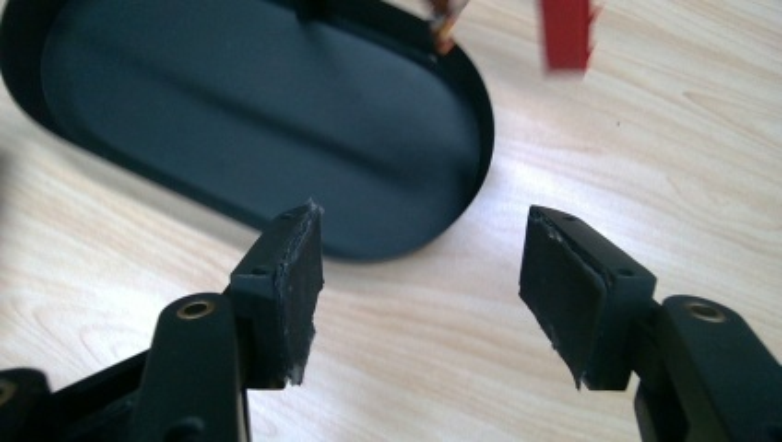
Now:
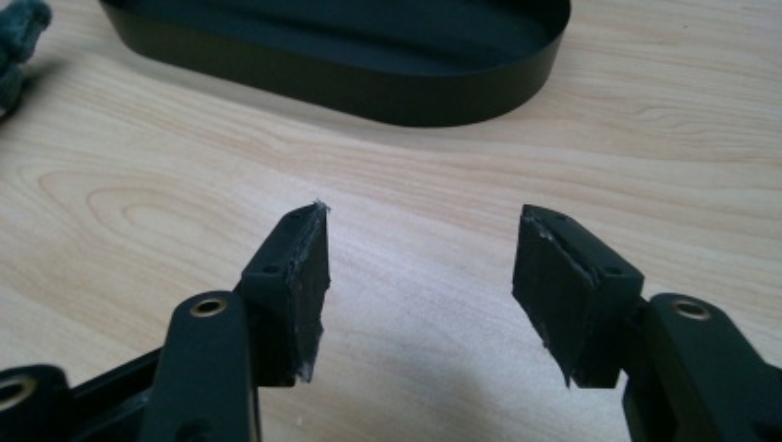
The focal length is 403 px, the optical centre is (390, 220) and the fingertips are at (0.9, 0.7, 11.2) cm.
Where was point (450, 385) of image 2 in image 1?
out of view
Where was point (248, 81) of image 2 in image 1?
[193, 195]
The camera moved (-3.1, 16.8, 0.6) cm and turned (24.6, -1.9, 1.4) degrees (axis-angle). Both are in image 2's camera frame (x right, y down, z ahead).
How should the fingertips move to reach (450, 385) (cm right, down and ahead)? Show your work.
Same point in image 1: out of view, so can't triangulate
Estimated depth ≈ 12.7 cm
Right of the camera = (x − centre x) × depth / focal length = (450 − 390) × 12.7 / 403 = 1.9 cm
Down from the camera = (y − centre y) × depth / focal length = (385 − 220) × 12.7 / 403 = 5.2 cm
Offset = (right, down, depth) − fingertips = (1.9, 5.2, 12.7) − (0.9, 0.7, 11.2) = (1.0, 4.5, 1.5) cm
Between the fingers? no
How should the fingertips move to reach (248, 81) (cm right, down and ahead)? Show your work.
Same point in image 1: (193, 195)
Lens distortion: small
Without the rotation = (193, 195) rotated by (-24.6, 1.9, -1.4) degrees = (198, 379)
Parallax in y = 379 − 81 = 298 px
Pixels from centre = 379 − 220 = 159 px
Depth = (focal length × move down − pixels from centre × move ahead) / parallax = (403 × 16.8 − 159 × 0.6) / 298 = (6770.4 − 95.4) / 298 = 6675 / 298 = 22.4 cm
Right of the camera = (x − centre x) × depth / focal length = (248 − 390) × 22.4 / 403 = -7.9 cm
Down from the camera = (y − centre y) × depth / focal length = (81 − 220) × 22.4 / 403 = -7.7 cm
Offset = (right, down, depth) − fingertips = (-7.9, -7.7, 22.4) − (0.9, 0.7, 11.2) = (-8.8, -8.4, 11.2) cm
Between the fingers? no
